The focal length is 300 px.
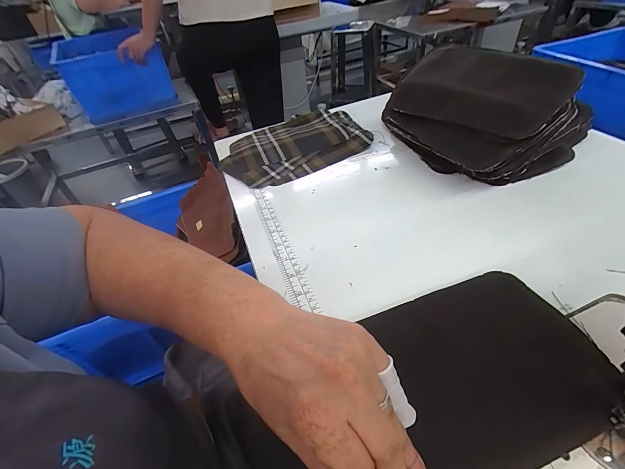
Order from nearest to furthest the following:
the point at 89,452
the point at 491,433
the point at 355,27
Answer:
the point at 89,452
the point at 491,433
the point at 355,27

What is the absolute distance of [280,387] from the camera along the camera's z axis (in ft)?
0.557

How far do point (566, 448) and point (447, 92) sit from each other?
14.93 inches

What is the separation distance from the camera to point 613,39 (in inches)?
37.79

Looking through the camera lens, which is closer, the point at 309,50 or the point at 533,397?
the point at 533,397

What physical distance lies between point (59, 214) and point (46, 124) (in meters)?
1.176

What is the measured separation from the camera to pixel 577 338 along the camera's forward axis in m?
0.234

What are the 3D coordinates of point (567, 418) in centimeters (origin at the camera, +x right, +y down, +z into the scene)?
(17.0, 12.3, 20.4)

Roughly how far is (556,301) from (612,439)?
10.3 centimetres

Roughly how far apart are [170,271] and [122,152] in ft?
8.654

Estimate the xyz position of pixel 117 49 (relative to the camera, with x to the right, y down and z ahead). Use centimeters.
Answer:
(-69.1, -65.7, 108.1)

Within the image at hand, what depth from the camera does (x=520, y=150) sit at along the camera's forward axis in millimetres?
338

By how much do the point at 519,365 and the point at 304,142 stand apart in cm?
42.1

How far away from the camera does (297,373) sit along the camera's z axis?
0.167m

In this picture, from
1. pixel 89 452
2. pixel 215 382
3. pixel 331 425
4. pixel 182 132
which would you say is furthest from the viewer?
pixel 182 132

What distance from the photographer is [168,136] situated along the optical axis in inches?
102.07

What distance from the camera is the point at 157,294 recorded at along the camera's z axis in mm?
237

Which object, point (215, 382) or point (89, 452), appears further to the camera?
point (215, 382)

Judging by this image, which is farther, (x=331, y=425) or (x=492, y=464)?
(x=492, y=464)

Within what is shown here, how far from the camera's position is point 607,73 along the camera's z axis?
73.3 cm

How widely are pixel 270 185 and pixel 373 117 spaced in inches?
10.99

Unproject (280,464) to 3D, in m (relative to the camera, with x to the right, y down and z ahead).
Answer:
(-0.032, 0.229, 0.305)

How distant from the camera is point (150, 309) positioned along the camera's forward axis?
0.246m
